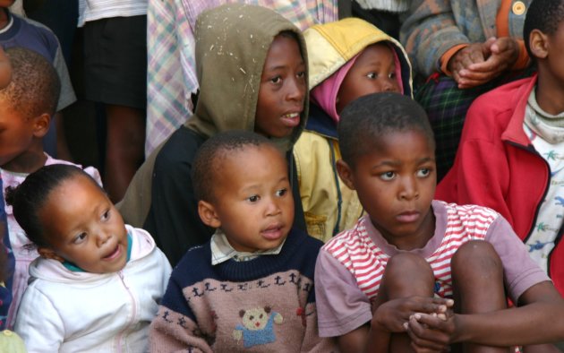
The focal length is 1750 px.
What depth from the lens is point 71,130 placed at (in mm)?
9687

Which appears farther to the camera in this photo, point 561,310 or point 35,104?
point 35,104

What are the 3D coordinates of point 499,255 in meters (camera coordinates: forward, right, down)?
(5.20, 0.64, 0.24)

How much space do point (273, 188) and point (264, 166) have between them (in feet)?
0.26

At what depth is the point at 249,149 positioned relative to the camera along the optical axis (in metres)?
5.77

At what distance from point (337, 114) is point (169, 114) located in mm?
943

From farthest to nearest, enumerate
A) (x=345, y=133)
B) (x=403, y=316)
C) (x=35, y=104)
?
(x=35, y=104) → (x=345, y=133) → (x=403, y=316)

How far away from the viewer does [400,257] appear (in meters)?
4.96

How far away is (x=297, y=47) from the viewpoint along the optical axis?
677 centimetres

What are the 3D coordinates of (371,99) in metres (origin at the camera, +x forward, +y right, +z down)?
(5.54, 0.28, -0.24)

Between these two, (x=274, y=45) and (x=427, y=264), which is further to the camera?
(x=274, y=45)

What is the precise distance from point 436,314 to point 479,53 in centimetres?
277

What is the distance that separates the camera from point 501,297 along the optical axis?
4863mm

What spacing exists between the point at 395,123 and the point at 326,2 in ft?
8.45

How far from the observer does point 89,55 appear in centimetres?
824

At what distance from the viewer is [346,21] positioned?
7.48 meters

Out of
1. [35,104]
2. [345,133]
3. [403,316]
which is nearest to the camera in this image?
[403,316]

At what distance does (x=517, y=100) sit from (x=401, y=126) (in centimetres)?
131

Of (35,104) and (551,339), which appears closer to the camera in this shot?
(551,339)

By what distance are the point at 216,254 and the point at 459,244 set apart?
861 mm

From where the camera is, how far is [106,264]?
227 inches

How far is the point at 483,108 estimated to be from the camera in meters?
6.54

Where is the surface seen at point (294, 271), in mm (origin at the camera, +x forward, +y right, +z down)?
(5687, 42, 310)
